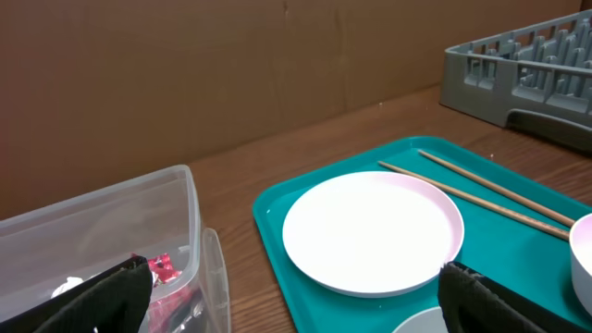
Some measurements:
The sideways correction needed to align the end effector with the plate at [373, 232] is 8.4cm right.
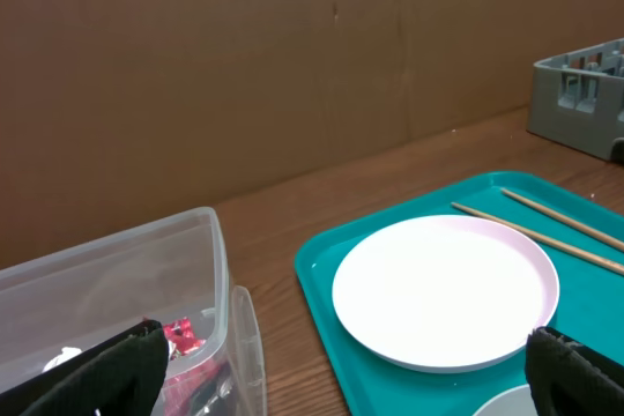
The sideways correction needed to align the end effector with the plate at [446, 282] is 8.8cm right.
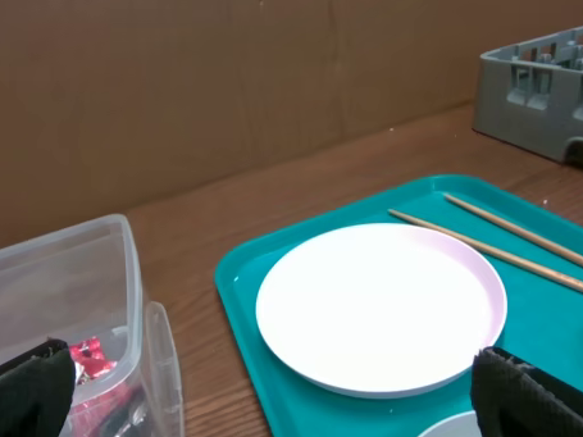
The sideways correction needed to align the end effector with the plate at [383, 300] is 8.8cm right.
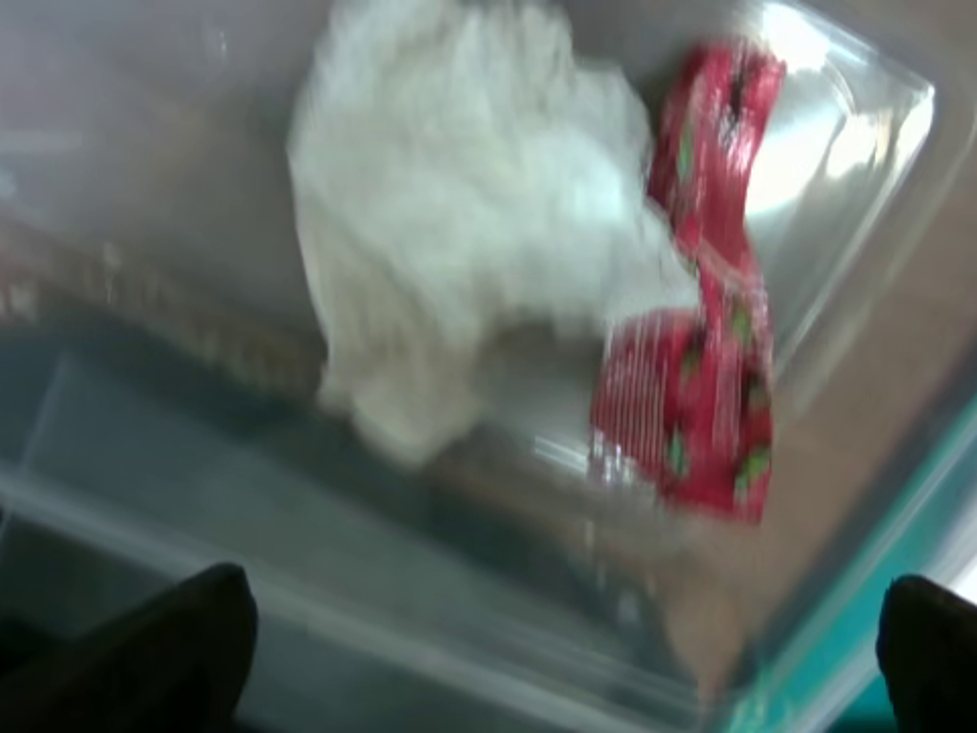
The sideways correction needed to align the end effector with the red wrapper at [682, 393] is 3.4cm right.
